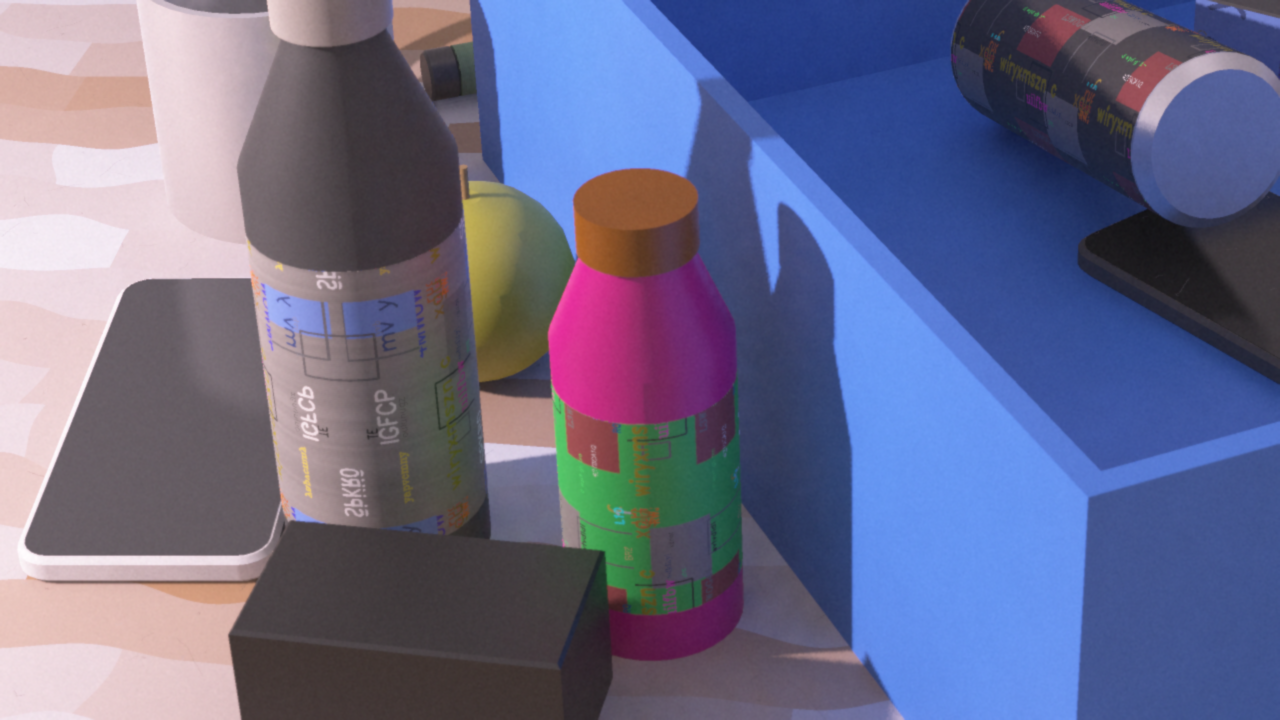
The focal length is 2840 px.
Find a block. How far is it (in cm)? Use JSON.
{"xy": [422, 629], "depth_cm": 67.1}
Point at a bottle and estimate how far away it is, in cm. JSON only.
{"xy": [649, 416], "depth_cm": 68.3}
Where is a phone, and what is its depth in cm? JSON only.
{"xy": [164, 447], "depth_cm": 80.0}
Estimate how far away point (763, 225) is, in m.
0.71
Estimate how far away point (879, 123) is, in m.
0.95
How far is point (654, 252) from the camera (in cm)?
66.8
